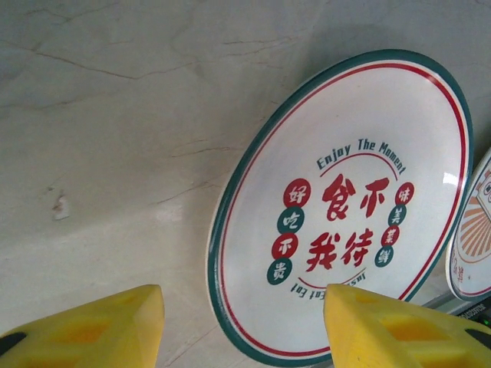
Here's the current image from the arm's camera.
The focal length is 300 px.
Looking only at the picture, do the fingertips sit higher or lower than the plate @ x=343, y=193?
Lower
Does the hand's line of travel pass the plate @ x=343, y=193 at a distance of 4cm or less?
No
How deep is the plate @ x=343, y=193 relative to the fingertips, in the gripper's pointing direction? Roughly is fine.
0.08m
